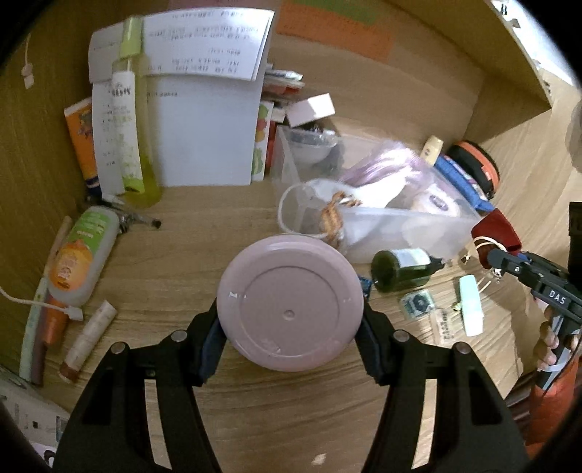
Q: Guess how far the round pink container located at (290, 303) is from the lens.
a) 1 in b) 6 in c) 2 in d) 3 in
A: d)
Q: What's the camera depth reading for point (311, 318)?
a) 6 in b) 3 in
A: b)
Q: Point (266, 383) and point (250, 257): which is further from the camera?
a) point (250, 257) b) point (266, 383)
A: b)
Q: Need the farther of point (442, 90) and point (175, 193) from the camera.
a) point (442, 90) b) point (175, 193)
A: a)
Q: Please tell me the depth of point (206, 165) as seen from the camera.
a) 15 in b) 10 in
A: b)
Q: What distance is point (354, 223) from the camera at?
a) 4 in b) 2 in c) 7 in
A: c)
